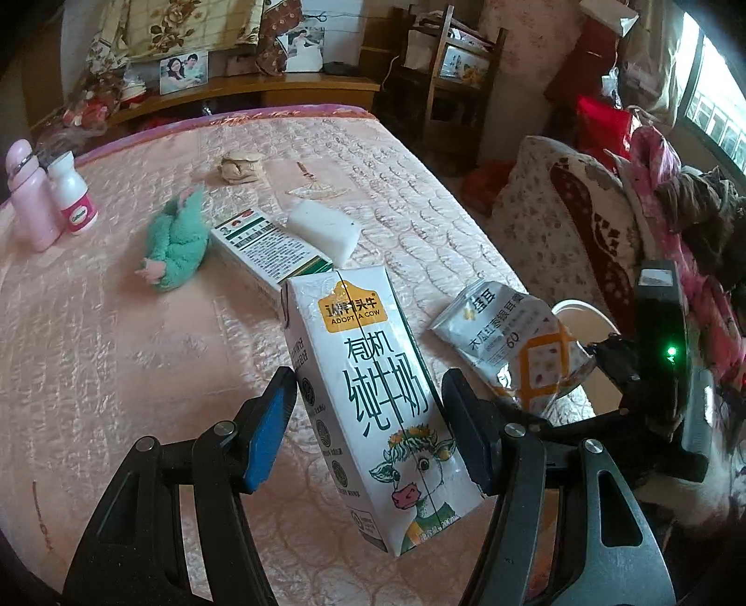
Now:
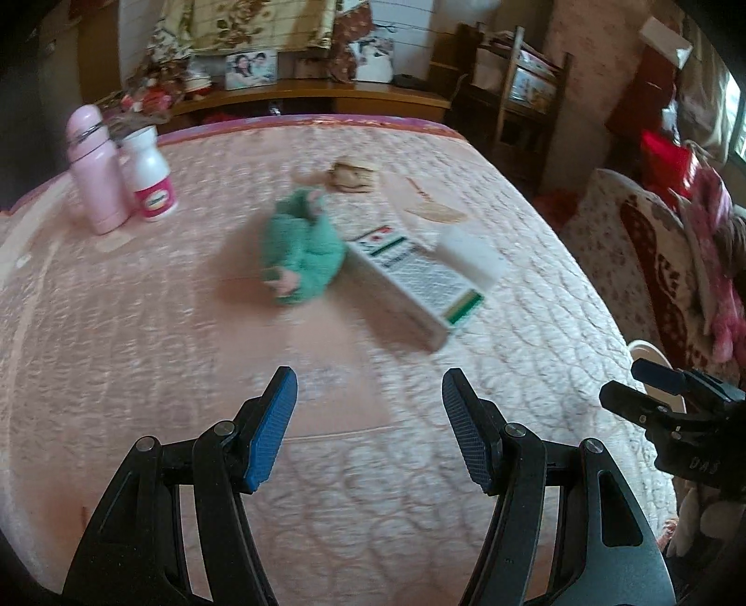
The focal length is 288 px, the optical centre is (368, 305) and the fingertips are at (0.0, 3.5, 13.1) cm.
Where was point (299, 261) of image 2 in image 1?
[165, 252]
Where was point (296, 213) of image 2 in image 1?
[171, 210]
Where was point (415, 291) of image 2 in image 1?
[258, 264]
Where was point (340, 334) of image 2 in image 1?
[204, 311]
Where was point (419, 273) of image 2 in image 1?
[266, 248]
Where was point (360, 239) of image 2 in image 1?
[222, 225]
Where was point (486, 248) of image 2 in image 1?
[341, 217]
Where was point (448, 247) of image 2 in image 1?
[296, 220]
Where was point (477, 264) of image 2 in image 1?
[323, 232]
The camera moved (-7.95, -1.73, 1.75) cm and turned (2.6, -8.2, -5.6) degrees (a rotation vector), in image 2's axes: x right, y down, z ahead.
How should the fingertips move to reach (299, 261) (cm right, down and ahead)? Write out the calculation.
Same point in image 1: (165, 252)
Lens distortion: too large to triangulate
Depth ≈ 18.5 cm
Right of the camera ≈ -4.6 cm
Down from the camera ≈ -2.9 cm
From the fingertips = (right, down, depth) - fingertips = (-4.6, -2.9, 18.5) - (0.0, 3.5, 13.1) = (-4.6, -6.4, 5.4) cm
Is that point where the fingertips would close? no
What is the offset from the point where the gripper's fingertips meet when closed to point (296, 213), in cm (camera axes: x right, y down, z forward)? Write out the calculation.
Same point in image 1: (171, 210)
Lens distortion: too large to triangulate
Depth ≈ 20.4 cm
Right of the camera ≈ -5.4 cm
Down from the camera ≈ -6.9 cm
From the fingertips = (right, down, depth) - fingertips = (-5.4, -6.9, 20.4) - (0.0, 3.5, 13.1) = (-5.4, -10.4, 7.3) cm
Is that point where the fingertips would close? no
